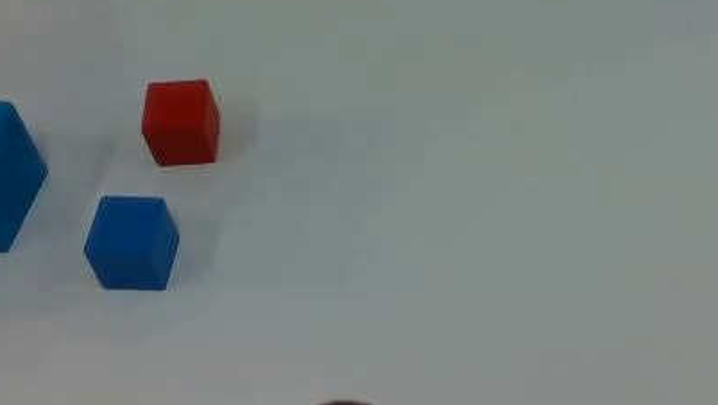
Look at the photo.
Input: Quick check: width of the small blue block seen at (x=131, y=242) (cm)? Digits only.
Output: 4.0
